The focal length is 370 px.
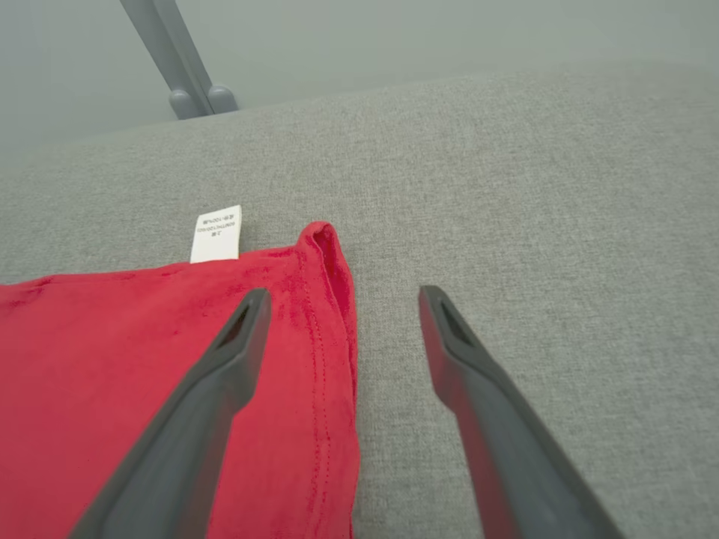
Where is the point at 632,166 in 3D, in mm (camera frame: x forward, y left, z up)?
(222, -157, 59)

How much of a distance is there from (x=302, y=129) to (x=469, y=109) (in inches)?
4.73

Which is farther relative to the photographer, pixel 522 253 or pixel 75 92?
pixel 75 92

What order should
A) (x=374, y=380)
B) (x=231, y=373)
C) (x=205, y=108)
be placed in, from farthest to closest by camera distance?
1. (x=205, y=108)
2. (x=374, y=380)
3. (x=231, y=373)

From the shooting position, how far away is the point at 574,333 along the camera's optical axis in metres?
0.17

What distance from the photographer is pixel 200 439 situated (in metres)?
0.06

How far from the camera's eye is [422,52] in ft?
1.81

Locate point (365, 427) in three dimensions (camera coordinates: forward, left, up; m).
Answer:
(0.152, -0.002, -0.065)

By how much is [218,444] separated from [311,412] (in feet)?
0.29

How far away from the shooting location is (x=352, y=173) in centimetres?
23.6

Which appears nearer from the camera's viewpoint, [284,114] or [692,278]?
[692,278]

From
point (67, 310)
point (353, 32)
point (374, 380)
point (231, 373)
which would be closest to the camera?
point (231, 373)

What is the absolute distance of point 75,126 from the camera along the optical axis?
614 millimetres

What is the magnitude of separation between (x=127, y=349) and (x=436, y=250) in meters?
0.16

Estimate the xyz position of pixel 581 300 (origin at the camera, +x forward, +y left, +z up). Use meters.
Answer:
(0.177, -0.101, -0.014)

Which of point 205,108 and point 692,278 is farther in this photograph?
point 205,108

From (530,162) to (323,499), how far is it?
0.689 feet

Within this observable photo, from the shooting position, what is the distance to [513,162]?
9.05 inches

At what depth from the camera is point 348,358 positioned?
16.1cm

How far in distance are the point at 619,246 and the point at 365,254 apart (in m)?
0.13

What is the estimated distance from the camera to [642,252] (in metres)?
0.19

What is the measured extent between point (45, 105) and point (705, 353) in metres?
0.86

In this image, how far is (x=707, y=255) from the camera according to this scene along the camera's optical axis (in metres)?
0.19
